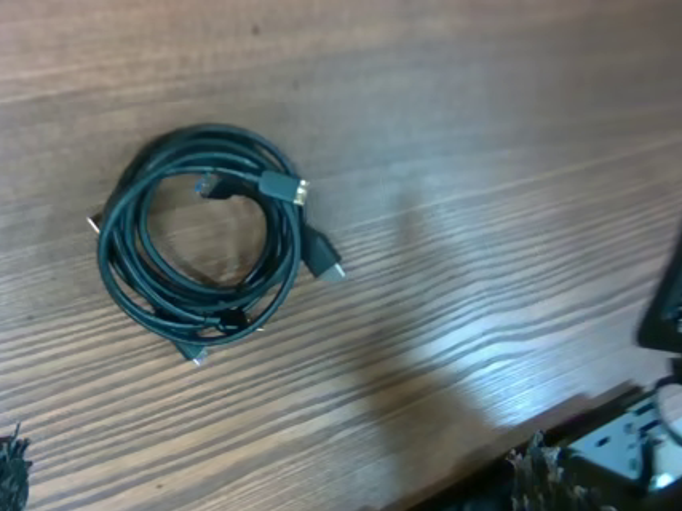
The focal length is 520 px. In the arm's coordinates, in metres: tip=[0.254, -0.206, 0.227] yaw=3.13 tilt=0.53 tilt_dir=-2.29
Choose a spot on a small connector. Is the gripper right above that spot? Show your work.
Small connector: at (280, 186)
Spot straight below the gripper: (143, 325)
Gap right in the picture: about 0.066 m
Gap up in the picture: about 0.077 m
Picture right, in the arm's axes = (cos(yaw), sin(yaw)) = (cos(3.13), sin(3.13)) = (-1.000, 0.012)
Picture up, in the arm's axes = (-sin(yaw), cos(yaw)) = (-0.012, -1.000)
Move = gap right * picture right + gap up * picture up = 0.066 * (-1.000, 0.012) + 0.077 * (-0.012, -1.000) = (-0.067, -0.076) m
Target = tip + move = (0.254, -0.206) + (-0.067, -0.076) = (0.187, -0.282) m
Distance to move = sqrt((-0.067)^2 + (-0.076)^2) = 0.101 m
Lined up (within 0.02 m)? 0.101 >= 0.02, so no
